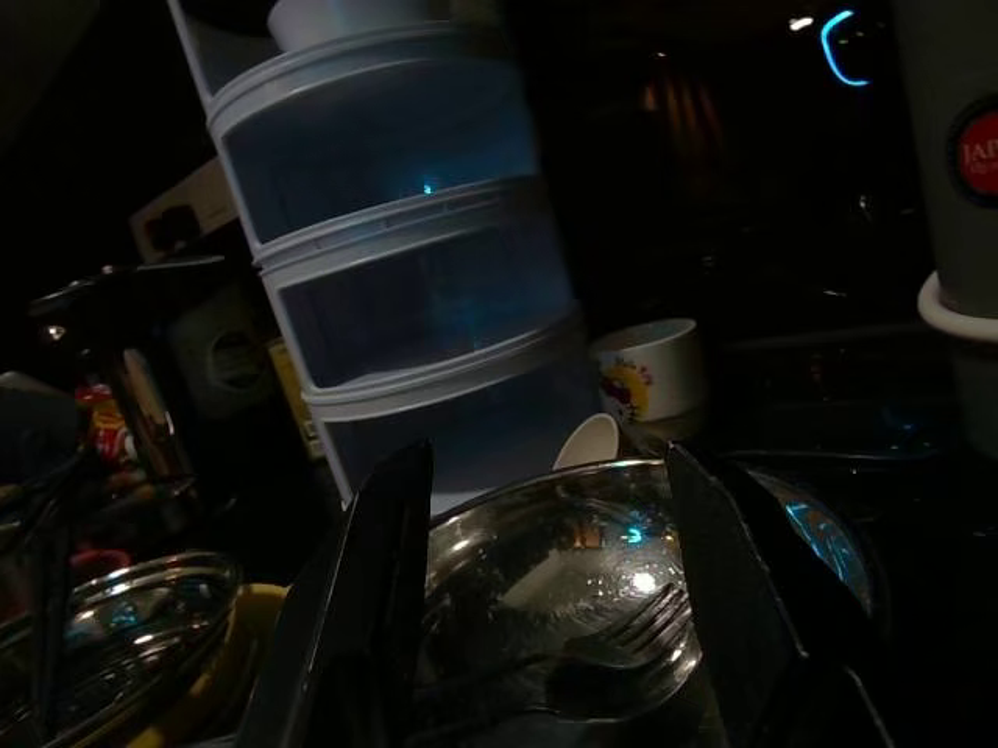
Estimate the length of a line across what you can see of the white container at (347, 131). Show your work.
Physical size ≈ 22.2 cm
Opposite edges: (224, 167), (518, 82)
Size in the image = √((518 - 224)² + (167 - 82)²) = 306 px
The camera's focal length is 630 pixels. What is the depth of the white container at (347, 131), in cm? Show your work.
Depth = focal length · physical size / size in the image = 630 · 22.2 / 306 = 45.7 cm
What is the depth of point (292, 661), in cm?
6.5
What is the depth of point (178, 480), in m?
0.661
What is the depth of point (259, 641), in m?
0.318
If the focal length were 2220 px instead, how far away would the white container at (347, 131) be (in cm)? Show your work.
Depth = focal length · physical size / size in the image = 2220 · 22.2 / 306 = 161.1 cm
